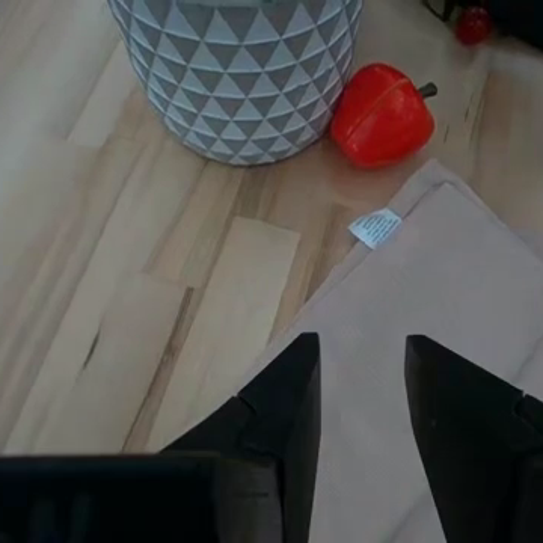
With respect to the gripper tips, the lateral displacement of the tan cloth at <468, 302> is 7 cm to the right.
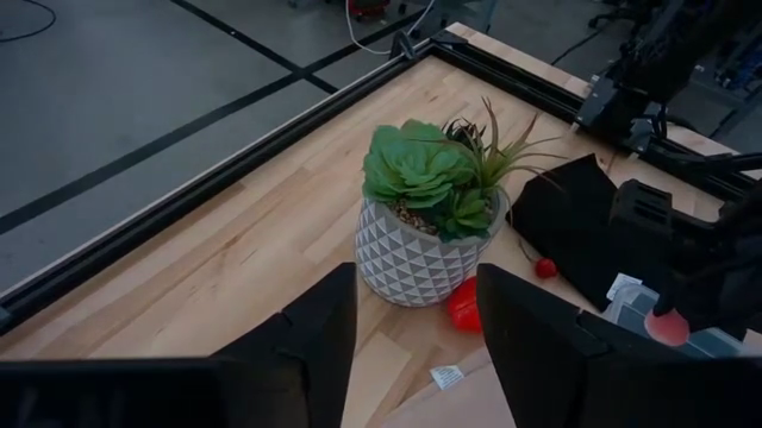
With respect to the gripper tips, the lateral displacement of the potted plant at <429, 226> is 3 cm to the right.
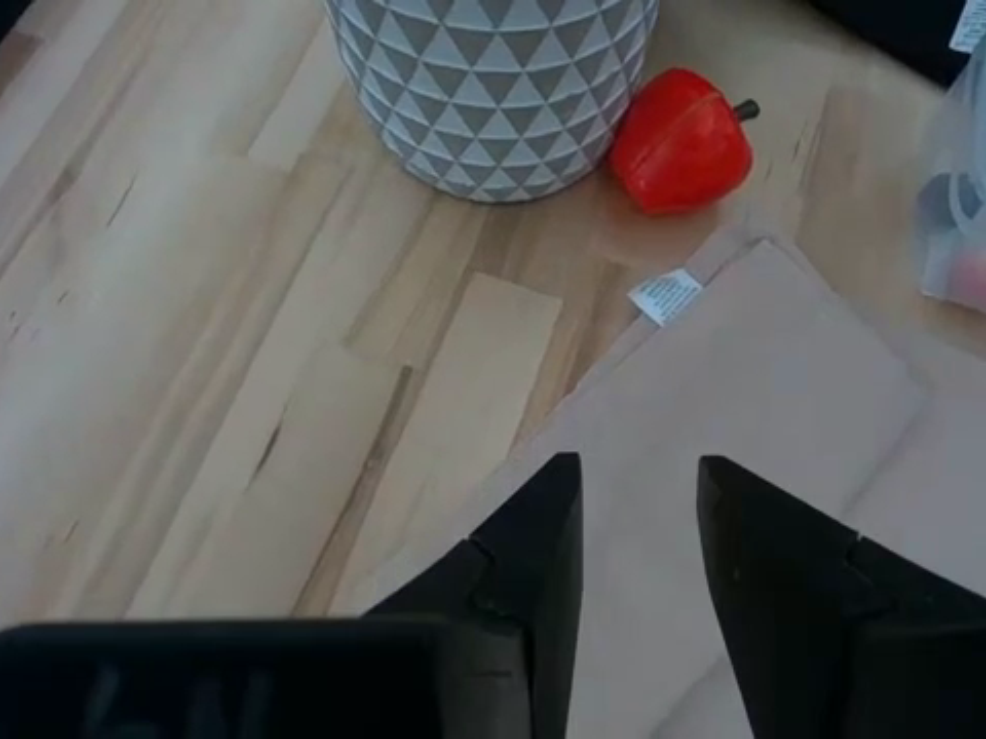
With respect to the gripper tips, the lateral displacement of the tan cloth at <822, 452> is 9 cm to the right.
